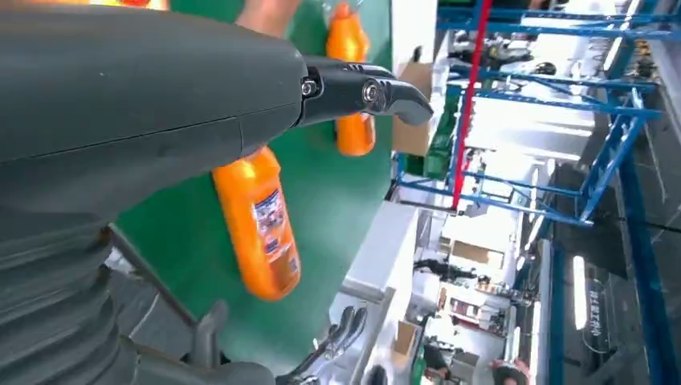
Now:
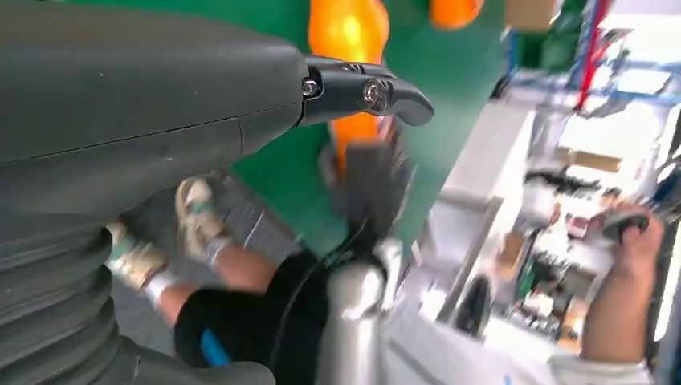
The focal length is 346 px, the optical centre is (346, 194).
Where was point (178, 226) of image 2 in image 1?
hidden
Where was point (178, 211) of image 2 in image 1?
hidden
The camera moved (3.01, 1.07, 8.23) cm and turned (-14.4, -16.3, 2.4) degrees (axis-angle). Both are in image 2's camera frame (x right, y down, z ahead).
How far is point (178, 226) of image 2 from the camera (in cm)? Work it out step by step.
In image 1: hidden, so can't triangulate
Depth by eye ~ 115.5 cm
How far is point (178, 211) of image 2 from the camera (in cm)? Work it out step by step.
In image 1: hidden, so can't triangulate
Depth by eye ~ 113.4 cm
